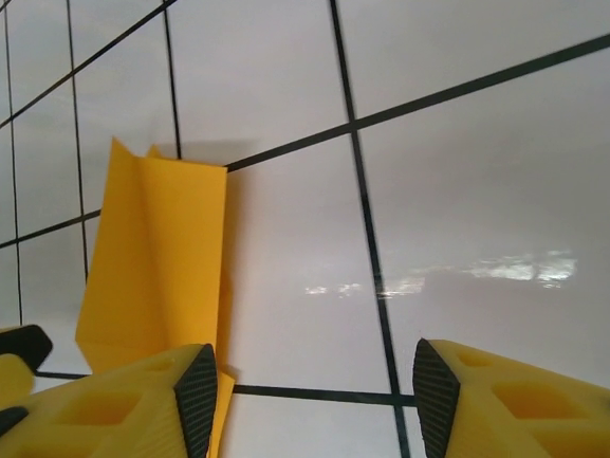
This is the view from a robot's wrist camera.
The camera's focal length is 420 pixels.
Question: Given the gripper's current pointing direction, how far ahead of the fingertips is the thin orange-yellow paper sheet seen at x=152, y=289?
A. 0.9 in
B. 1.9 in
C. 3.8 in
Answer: C.

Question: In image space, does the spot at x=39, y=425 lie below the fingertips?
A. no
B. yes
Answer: B.

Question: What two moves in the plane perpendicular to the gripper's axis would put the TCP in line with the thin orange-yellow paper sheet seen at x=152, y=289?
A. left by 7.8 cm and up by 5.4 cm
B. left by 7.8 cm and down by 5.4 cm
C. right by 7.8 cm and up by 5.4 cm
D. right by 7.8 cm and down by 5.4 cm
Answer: B.

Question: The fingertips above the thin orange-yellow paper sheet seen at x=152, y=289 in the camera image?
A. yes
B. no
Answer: B.

